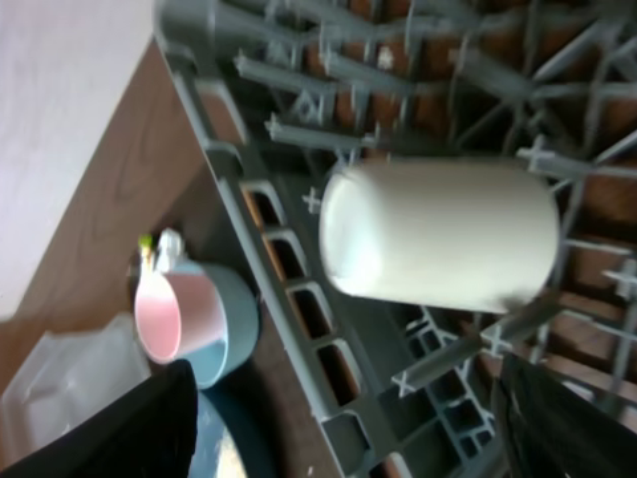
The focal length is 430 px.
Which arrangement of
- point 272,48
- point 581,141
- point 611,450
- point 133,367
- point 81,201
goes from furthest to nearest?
point 81,201, point 133,367, point 272,48, point 581,141, point 611,450

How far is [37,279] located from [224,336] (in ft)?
2.390

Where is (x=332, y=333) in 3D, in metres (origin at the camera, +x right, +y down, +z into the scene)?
(0.009, 0.058, 0.262)

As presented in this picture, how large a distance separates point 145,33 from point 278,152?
0.321m

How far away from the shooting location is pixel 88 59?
0.528 metres

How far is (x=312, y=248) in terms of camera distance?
291 millimetres

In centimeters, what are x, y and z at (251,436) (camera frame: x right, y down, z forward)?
(-6.1, 18.1, 39.8)

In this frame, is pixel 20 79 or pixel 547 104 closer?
pixel 547 104

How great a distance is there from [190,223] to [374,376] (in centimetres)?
30.9

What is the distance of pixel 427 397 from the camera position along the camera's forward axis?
27.8 centimetres

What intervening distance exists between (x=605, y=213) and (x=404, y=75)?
15.6cm

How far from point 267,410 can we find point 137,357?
0.880ft

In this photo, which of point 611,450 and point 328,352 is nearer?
point 611,450

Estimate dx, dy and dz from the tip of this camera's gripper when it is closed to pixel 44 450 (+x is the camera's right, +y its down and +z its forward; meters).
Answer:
(-0.042, -0.005, -0.034)

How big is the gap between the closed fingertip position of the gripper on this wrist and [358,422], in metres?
0.161

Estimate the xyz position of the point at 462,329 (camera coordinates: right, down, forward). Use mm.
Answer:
(92, 58, 270)

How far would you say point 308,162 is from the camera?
342 mm

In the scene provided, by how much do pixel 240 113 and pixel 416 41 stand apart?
13.7 centimetres

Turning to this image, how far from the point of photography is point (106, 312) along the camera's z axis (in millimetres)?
679

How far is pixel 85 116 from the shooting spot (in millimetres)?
605

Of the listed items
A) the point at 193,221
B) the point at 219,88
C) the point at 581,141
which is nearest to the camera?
the point at 581,141

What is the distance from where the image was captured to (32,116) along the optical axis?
0.573m

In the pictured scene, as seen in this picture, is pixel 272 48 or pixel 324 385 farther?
pixel 272 48

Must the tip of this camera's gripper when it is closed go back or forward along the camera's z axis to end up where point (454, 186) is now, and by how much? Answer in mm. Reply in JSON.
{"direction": "forward", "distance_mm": 74}

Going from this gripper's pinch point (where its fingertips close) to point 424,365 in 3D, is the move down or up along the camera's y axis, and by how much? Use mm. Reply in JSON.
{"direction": "down", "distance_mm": 31}

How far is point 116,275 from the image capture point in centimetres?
64.4

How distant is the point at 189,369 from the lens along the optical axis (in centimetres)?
9.2
